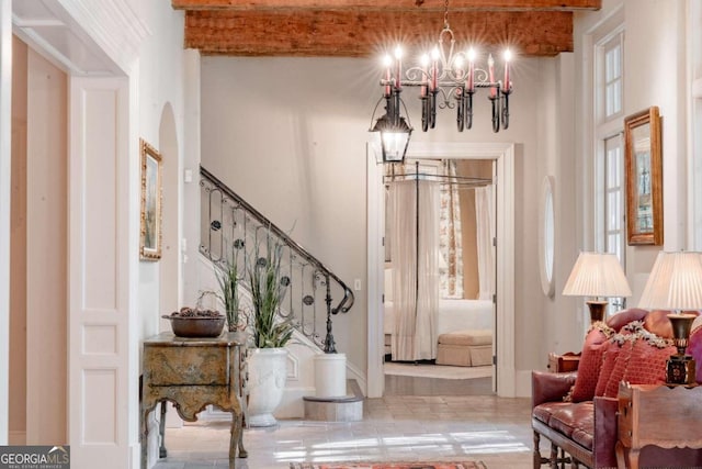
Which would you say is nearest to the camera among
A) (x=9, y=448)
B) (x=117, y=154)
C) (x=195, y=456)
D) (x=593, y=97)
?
(x=9, y=448)

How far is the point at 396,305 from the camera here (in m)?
12.1

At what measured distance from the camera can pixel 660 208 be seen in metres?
6.36

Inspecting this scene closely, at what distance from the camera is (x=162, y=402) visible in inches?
243

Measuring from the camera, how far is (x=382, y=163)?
896 cm

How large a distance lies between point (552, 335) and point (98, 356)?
4.75m

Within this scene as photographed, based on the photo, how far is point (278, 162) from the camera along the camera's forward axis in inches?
367

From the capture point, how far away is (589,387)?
18.7 feet

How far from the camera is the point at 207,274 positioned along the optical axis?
8.52m

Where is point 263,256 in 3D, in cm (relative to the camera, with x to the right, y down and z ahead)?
(-79, 20, 926)

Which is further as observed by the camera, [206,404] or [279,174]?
[279,174]

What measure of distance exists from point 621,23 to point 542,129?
6.46 feet

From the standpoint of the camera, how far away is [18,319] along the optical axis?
6.49 meters

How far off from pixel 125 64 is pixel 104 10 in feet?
2.24

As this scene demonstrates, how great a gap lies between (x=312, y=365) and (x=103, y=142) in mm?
3318

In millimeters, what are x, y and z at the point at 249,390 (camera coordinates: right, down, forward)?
(-768, 1179, 7691)

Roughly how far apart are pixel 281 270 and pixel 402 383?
2.01m

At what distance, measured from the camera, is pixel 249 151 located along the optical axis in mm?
9297

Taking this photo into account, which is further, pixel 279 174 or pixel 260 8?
pixel 279 174

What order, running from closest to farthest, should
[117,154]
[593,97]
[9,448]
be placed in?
1. [9,448]
2. [117,154]
3. [593,97]

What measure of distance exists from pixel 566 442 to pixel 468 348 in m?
7.03

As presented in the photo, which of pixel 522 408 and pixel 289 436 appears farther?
pixel 522 408

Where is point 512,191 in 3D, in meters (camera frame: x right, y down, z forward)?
(1.51, -0.40, 9.48)
